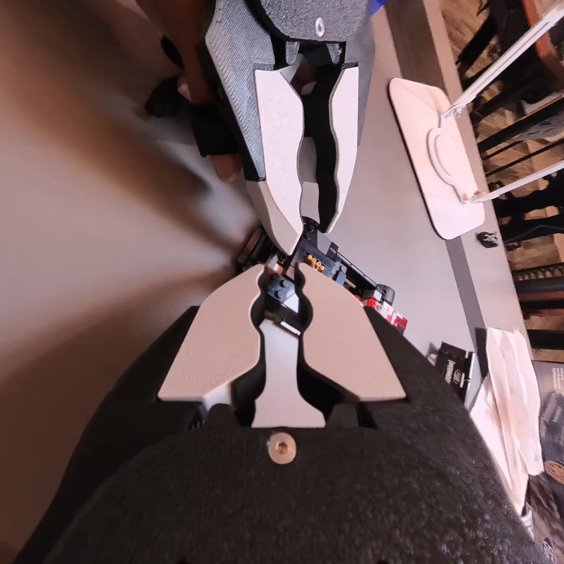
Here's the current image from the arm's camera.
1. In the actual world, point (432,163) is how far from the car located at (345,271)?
0.26 m
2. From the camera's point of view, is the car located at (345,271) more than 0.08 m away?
yep
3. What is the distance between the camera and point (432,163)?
0.33 m
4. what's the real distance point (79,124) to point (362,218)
0.23 m
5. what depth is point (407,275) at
0.27 m
